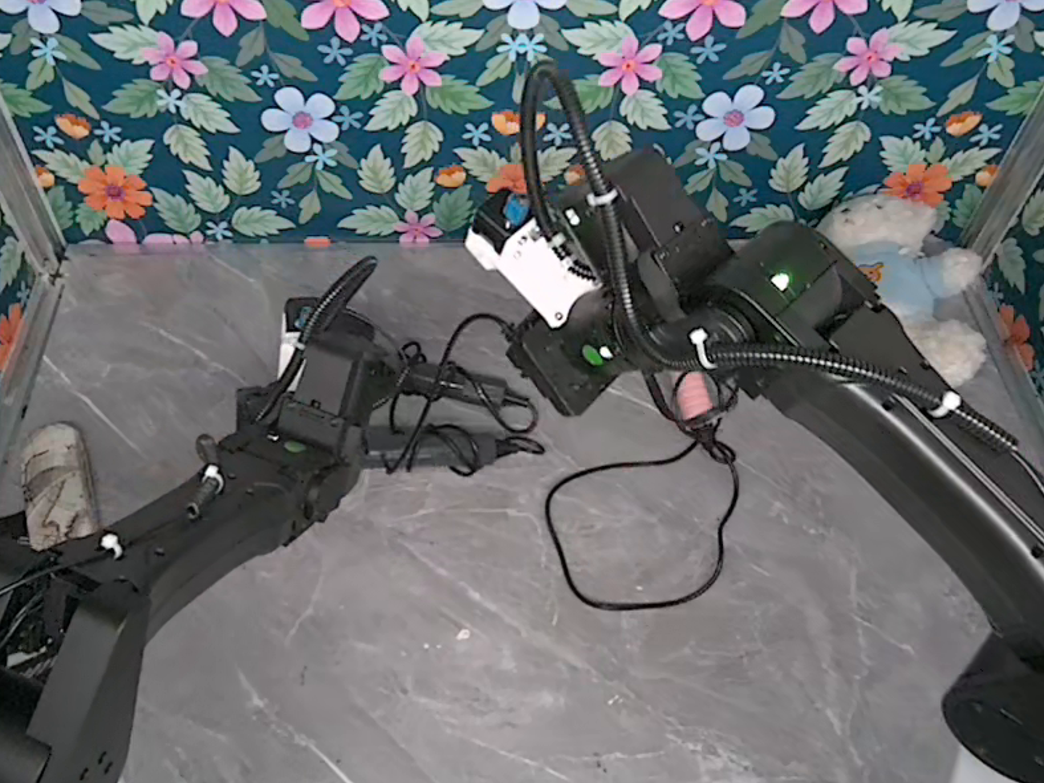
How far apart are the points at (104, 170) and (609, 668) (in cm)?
80.9
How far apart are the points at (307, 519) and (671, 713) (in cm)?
41.0
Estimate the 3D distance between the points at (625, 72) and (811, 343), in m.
0.672
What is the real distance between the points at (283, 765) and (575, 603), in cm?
30.0
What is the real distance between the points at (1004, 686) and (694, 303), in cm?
23.8
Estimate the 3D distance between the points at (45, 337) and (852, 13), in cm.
97.4
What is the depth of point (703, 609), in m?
0.932
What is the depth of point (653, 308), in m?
0.548
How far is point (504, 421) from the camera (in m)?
1.049
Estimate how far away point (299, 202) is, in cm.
121.4
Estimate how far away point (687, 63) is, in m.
1.064
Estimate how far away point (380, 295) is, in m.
1.178
